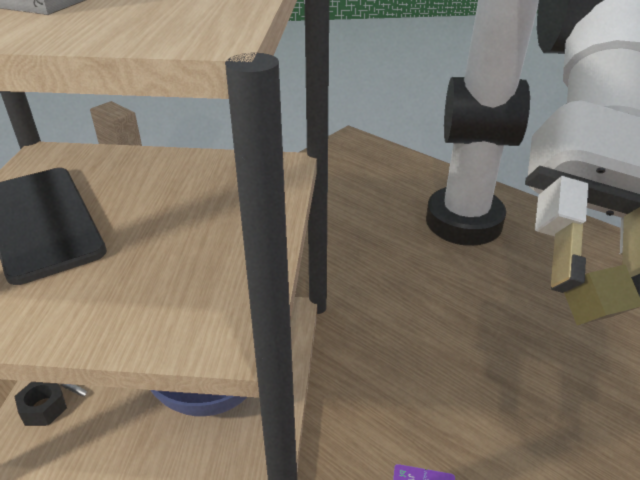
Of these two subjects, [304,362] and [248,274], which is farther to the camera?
[304,362]

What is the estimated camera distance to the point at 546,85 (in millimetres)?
2853

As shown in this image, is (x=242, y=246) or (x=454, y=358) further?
(x=454, y=358)

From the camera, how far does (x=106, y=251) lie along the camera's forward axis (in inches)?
17.19

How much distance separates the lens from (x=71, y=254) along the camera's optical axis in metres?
0.424

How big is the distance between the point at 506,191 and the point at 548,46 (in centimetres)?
48.1

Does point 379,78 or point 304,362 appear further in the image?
point 379,78

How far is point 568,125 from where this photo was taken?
1.138 feet

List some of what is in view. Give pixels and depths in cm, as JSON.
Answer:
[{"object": "phone", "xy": [45, 227], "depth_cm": 45.0}, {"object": "block", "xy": [603, 295], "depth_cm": 32.2}]

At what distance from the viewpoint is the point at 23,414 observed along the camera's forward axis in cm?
53.0

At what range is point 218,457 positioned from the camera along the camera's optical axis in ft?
1.690

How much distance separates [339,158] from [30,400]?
600 millimetres

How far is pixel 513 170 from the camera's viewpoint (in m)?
2.201

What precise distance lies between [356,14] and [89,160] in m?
3.462

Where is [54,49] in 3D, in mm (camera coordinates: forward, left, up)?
(235, 108, 78)

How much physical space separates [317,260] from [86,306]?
0.286m

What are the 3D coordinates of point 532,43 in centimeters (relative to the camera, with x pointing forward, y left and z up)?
(334.3, -123.4, 114.1)

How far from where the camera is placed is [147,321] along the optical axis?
381 mm
